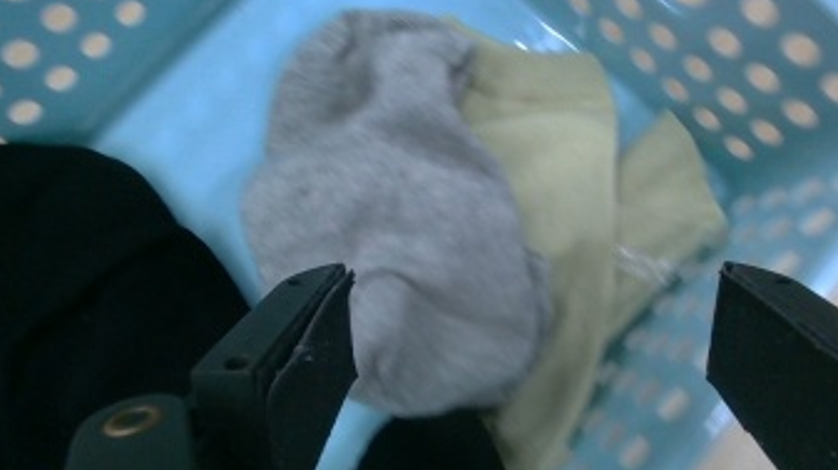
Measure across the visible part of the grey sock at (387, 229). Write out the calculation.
Real size ≈ 12.9 cm
Endpoints: (323, 31), (446, 410)
Size in the image = √((446 - 323)² + (410 - 31)²) = 398 px
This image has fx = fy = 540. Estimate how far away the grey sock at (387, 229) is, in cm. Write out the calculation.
Depth = focal length × real size / size in the image = 540 × 12.9 / 398 = 17.5 cm
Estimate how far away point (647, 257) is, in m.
0.170
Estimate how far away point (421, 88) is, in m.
0.170
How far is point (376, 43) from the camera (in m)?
0.175
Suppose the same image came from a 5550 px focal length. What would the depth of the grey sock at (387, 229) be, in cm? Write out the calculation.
Depth = focal length × real size / size in the image = 5550 × 12.9 / 398 = 179.9 cm
